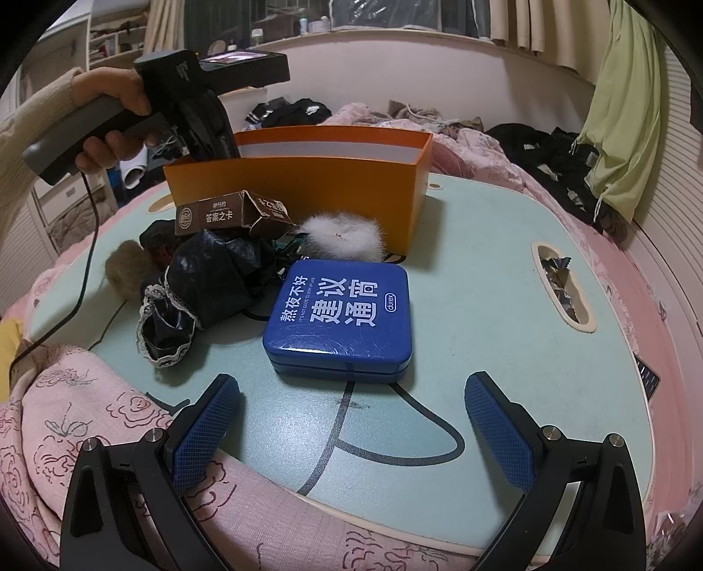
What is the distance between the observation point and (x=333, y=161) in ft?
0.50

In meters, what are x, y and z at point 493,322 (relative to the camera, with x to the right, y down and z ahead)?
(0.084, 0.014, 0.144)

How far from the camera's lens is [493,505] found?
0.243 feet

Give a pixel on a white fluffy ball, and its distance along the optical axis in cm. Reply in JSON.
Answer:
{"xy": [343, 237], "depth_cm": 15.6}

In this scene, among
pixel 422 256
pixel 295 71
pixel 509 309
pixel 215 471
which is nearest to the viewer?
pixel 215 471

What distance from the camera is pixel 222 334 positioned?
0.14 meters

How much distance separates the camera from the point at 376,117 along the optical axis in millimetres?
1010

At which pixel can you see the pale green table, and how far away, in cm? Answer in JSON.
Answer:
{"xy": [483, 308], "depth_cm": 15.2}

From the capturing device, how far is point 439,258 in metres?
0.19

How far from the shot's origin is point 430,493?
0.269 ft

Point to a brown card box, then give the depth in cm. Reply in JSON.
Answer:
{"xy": [229, 213], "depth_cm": 12.5}

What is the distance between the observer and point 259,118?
1.21 metres

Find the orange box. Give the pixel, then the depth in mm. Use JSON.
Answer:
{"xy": [299, 193], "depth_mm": 174}

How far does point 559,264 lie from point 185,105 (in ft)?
1.05

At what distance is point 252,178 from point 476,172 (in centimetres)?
55.2

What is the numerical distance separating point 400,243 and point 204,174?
0.550ft

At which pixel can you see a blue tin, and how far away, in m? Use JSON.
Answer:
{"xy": [341, 314], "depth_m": 0.118}

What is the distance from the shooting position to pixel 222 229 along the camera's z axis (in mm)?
127

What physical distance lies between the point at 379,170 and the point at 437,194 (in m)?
0.15

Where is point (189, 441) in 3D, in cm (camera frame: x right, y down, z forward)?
(-5.0, 4.4, 6.4)

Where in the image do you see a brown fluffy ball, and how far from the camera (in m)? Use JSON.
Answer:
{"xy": [125, 268], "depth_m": 0.148}

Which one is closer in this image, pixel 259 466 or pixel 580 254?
pixel 259 466

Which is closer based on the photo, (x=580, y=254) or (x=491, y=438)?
(x=491, y=438)
